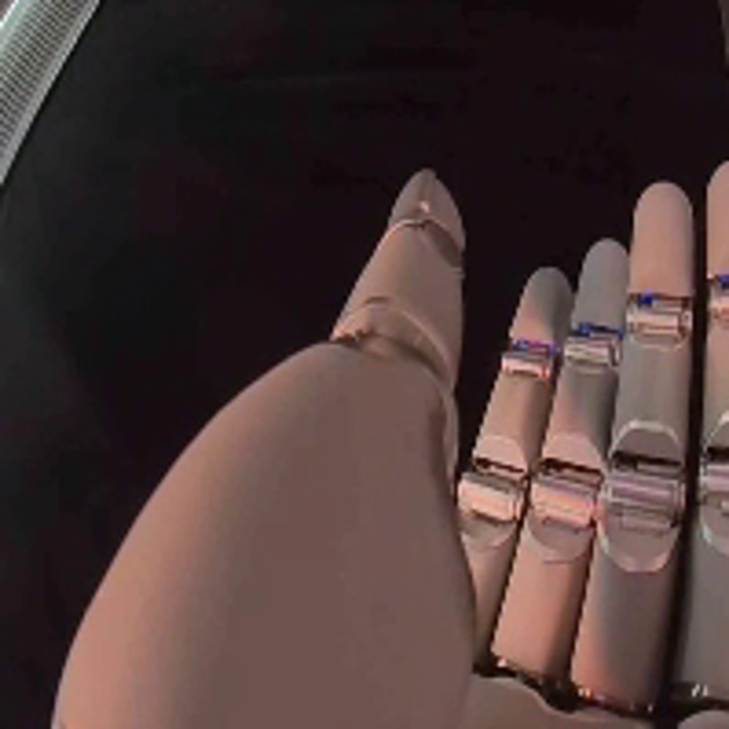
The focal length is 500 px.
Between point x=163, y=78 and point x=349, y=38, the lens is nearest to point x=349, y=38.
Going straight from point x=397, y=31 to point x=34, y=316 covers 74 cm.
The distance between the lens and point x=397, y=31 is 72 cm.
